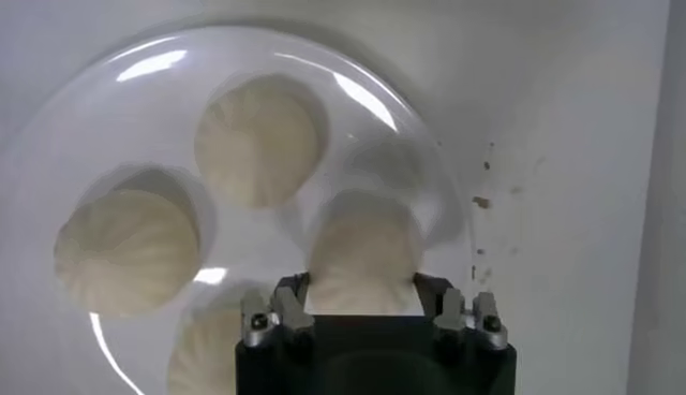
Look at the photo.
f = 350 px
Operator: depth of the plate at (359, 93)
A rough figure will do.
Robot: 9 inches
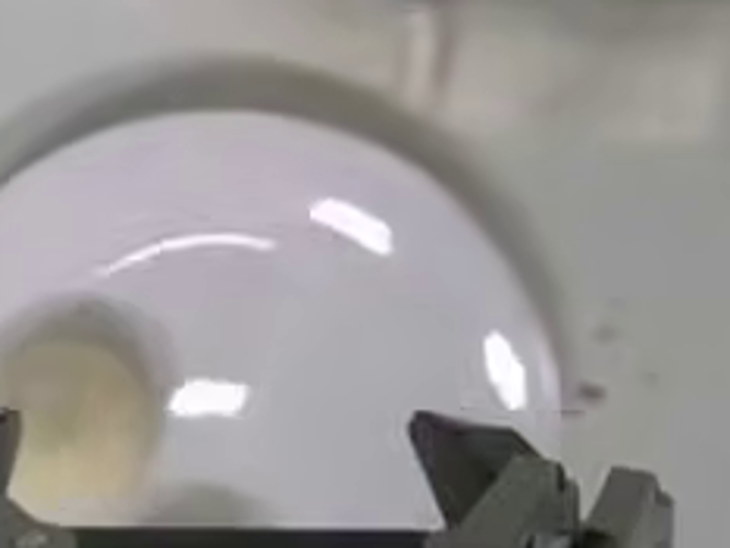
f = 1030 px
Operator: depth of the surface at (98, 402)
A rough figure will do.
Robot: 18 inches
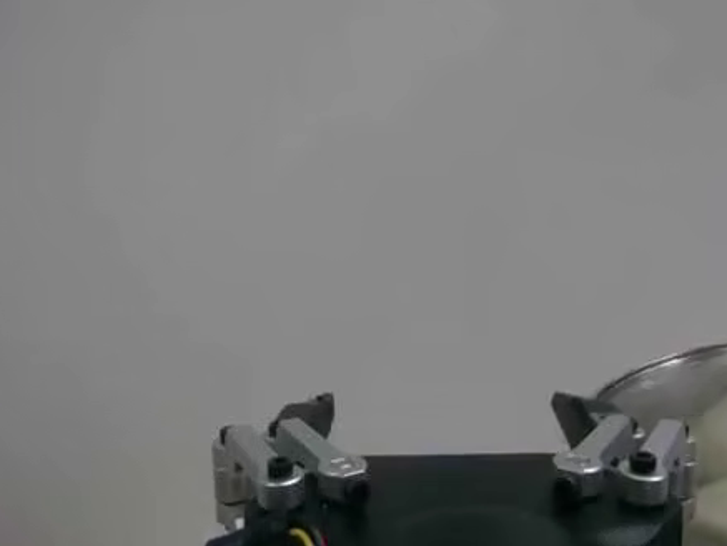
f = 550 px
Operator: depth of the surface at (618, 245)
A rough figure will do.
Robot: 23 inches
